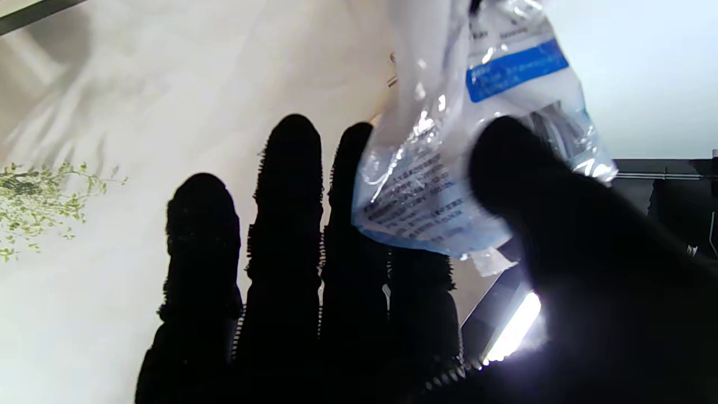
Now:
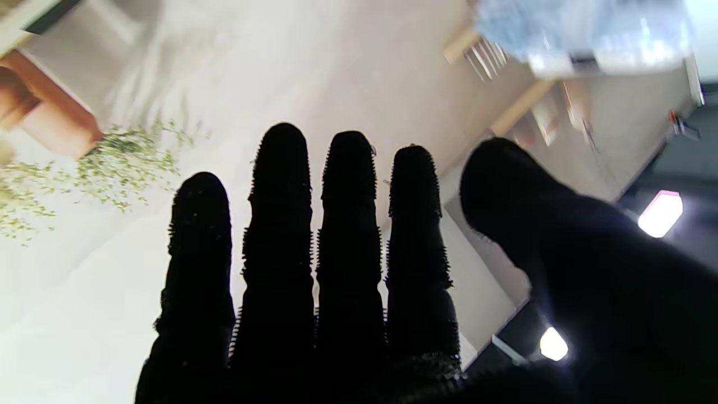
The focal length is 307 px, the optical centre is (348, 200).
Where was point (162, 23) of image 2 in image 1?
[87, 68]
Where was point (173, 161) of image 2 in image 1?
[78, 206]
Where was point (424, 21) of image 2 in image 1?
[351, 95]
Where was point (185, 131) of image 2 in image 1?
[98, 175]
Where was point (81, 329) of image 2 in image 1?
out of view
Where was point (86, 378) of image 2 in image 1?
out of view
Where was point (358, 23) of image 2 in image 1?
[291, 89]
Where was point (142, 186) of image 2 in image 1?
[36, 232]
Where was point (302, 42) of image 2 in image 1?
[235, 101]
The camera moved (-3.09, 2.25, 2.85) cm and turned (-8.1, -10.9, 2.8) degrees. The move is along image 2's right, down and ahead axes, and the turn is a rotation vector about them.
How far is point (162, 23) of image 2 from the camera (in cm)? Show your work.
Match in image 1: (87, 68)
Lens distortion: small
Corrected for the turn = (87, 68) rotated by (8.1, 10.9, -2.8) degrees = (155, 46)
Shift in y = 46 − 23 = 23 px
Pixels from centre = 46 − 200 = -154 px
Depth = (focal length × move down − pixels from centre × move ahead) ÷ shift = (307 × 2.25 − (-154) × 2.85) ÷ 23 = (690.75 − (-438.9)) ÷ 23 = 1129.65 ÷ 23 = 49.1 cm
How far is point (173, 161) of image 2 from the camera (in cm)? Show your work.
Match in image 1: (78, 206)
Lens distortion: small
Corrected for the turn = (78, 206) rotated by (8.1, 10.9, -2.8) degrees = (166, 175)
Shift in y = 175 − 161 = 14 px
Pixels from centre = 175 − 200 = -25 px
Depth = (focal length × move down − pixels from centre × move ahead) ÷ shift = (307 × 2.25 − (-25) × 2.85) ÷ 14 = (690.75 − (-71.25)) ÷ 14 = 762 ÷ 14 = 54.4 cm
